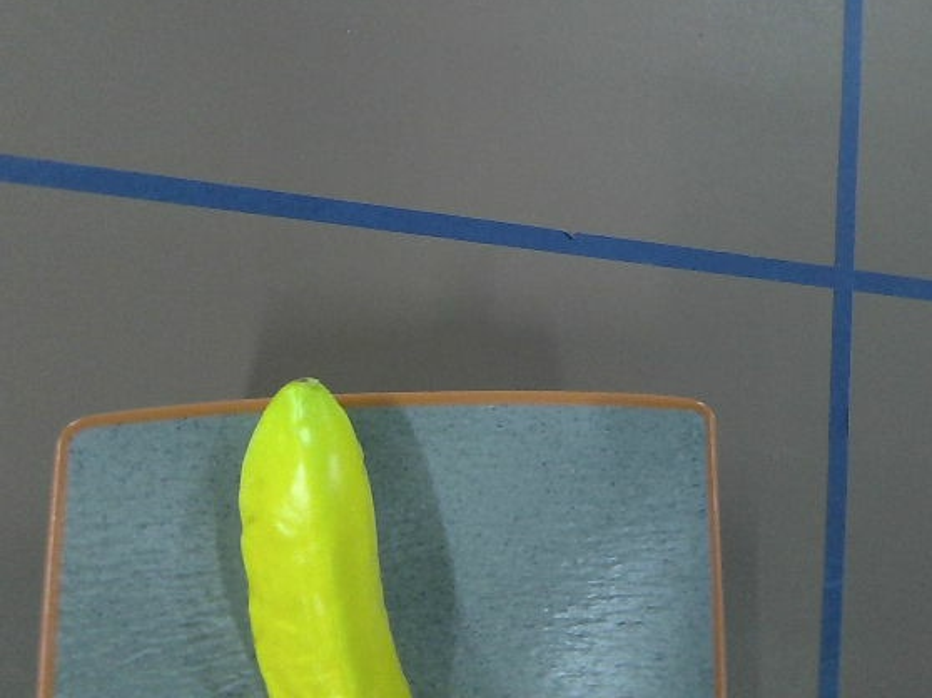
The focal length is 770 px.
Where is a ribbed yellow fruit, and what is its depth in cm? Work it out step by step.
Pixel: (309, 543)
Opposite edges: (244, 559), (375, 534)
Span in pixels = √((375 − 244)² + (559 − 534)²) = 133 px
True span ≈ 3.9 cm
Distance from the camera = focal length × true span / span in pixels = 770 × 3.9 / 133 = 22.6 cm
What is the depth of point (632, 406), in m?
0.271
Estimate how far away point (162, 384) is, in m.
0.294
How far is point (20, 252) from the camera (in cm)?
28.7
